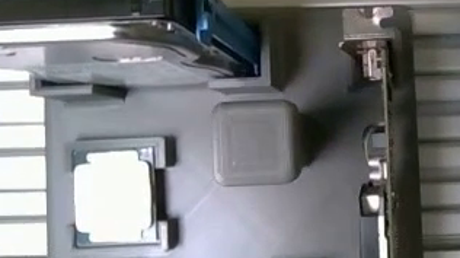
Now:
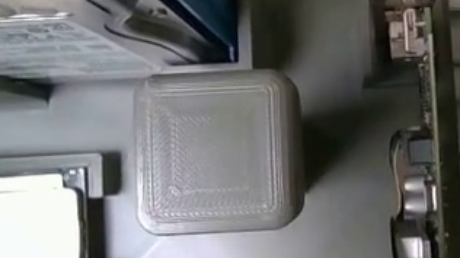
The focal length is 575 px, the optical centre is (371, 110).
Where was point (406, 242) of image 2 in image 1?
[370, 198]
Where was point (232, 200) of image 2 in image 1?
[263, 168]
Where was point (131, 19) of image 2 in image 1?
[198, 59]
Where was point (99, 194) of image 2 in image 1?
[162, 166]
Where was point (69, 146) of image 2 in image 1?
[140, 132]
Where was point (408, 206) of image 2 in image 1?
[371, 175]
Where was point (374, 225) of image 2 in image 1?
[356, 190]
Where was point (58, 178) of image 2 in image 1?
[135, 154]
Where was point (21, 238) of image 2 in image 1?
[110, 195]
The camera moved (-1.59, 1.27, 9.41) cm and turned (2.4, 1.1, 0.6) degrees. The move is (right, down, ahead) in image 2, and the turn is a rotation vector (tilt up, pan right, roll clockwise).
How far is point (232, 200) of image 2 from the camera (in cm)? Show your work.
Same point in image 1: (263, 168)
Lens distortion: small
Corrected for the turn = (263, 168) rotated by (-2.4, -1.1, -0.6) degrees = (252, 194)
Disparity in x = 252 - 232 = 20 px
Pixels from centre = 252 - 371 = -119 px
Depth = (focal length * move right - pixels from centre * move ahead) / disparity = (575 * (-1.59) - (-119) * 9.41) / 20 = (-914.25 - (-1119.79)) / 20 = 205.54 / 20 = 10.3 cm
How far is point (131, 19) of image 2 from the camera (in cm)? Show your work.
Same point in image 1: (198, 59)
Lens distortion: small
Corrected for the turn = (198, 59) rotated by (-2.4, -1.1, -0.6) degrees = (186, 85)
Disparity in y = 85 - 19 = 66 px
Pixels from centre = 85 - 110 = -25 px
Depth = (focal length * move down - pixels from centre * move ahead) / disparity = (575 * 1.27 - (-25) * 9.41) / 66 = (730.25 - (-235.25)) / 66 = 965.5 / 66 = 14.6 cm
